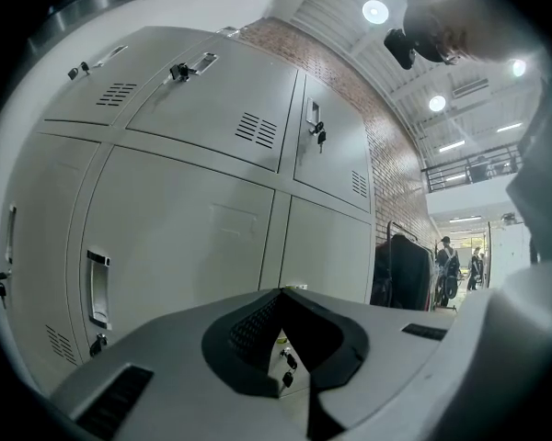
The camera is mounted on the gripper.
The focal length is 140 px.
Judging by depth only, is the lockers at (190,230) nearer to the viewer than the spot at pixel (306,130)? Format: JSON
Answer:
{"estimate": true}
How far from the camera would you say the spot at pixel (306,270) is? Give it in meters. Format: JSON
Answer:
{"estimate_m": 0.227}
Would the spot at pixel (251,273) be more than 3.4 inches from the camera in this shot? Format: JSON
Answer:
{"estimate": true}
